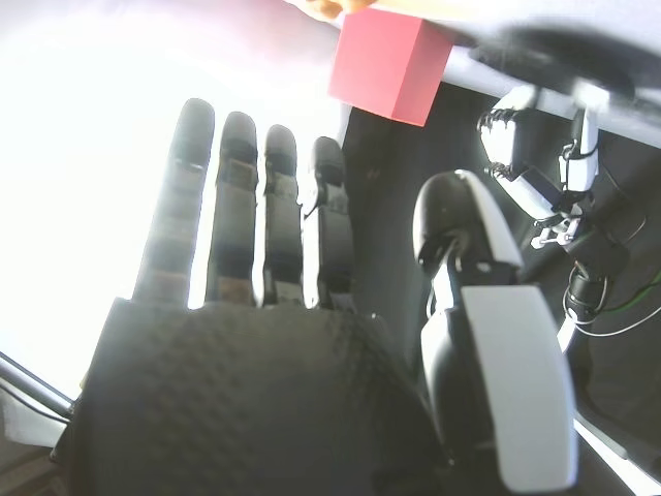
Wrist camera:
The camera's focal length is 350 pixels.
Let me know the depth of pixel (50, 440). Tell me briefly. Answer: About 0.468 m.
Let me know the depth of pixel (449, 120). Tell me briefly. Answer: About 0.939 m.
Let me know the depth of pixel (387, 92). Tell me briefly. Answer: About 0.401 m.
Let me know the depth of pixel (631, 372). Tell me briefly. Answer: About 0.935 m.
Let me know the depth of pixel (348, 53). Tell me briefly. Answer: About 0.419 m.
